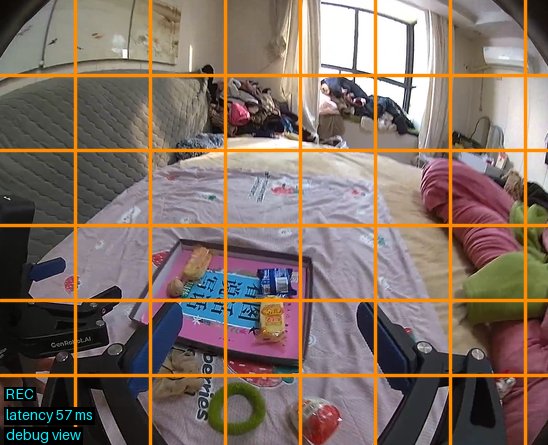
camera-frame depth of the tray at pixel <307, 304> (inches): 14.6
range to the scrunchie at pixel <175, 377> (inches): 7.9
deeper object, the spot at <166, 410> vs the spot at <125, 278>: spot at <125, 278>
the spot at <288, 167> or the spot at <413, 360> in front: spot at <413, 360>
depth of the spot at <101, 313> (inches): 5.0
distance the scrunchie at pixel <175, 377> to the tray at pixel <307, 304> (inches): 10.0
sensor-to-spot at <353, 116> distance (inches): 93.3
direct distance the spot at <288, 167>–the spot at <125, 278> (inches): 33.3
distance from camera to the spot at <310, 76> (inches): 80.4
